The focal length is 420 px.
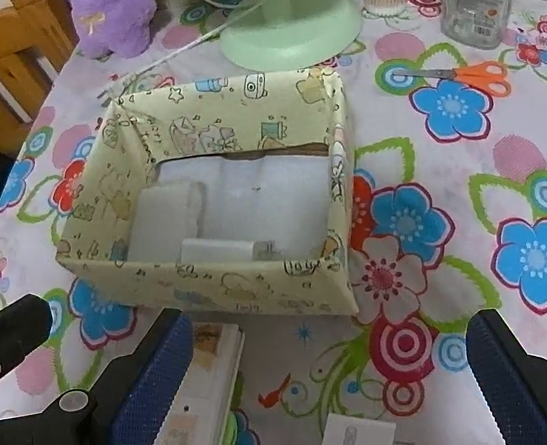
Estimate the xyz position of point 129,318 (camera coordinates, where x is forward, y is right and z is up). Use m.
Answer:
(0.342, -0.126, -0.083)

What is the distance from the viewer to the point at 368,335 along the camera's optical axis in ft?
0.966

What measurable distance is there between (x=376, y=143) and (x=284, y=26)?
7.53 inches

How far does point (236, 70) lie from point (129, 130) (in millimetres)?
172

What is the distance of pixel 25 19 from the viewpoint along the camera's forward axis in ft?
1.726

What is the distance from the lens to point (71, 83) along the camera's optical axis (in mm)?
531

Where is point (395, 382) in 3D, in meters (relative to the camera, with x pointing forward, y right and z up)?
(0.274, 0.084, -0.115)

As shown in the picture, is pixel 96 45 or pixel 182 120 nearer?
pixel 182 120

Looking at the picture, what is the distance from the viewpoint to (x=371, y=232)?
332 millimetres

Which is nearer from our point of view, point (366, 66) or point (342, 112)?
point (342, 112)

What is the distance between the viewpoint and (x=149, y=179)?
378 millimetres

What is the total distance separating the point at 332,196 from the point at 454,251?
132 mm

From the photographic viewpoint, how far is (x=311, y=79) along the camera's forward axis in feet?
0.960

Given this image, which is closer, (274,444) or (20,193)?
(274,444)

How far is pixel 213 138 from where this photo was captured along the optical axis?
0.355m

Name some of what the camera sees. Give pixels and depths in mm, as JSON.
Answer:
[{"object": "pale yellow cartoon-print box", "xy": [211, 276], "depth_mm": 239}, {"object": "white plug adapter", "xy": [357, 443], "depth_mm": 238}]

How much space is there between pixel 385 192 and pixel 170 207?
180mm

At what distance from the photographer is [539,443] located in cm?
6.3
